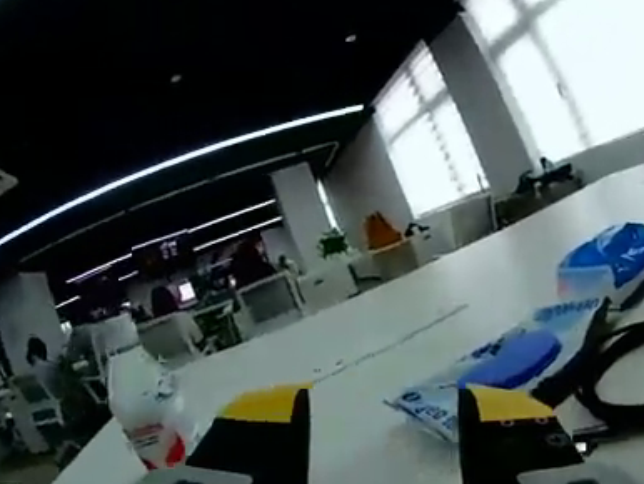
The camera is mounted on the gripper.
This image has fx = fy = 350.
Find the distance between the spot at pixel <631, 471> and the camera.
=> roughly 0.10m
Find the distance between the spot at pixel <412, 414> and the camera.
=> roughly 0.25m
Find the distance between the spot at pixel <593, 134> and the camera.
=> roughly 1.92m
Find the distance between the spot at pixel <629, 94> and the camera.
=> roughly 1.49m
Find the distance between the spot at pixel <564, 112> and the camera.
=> roughly 2.11m
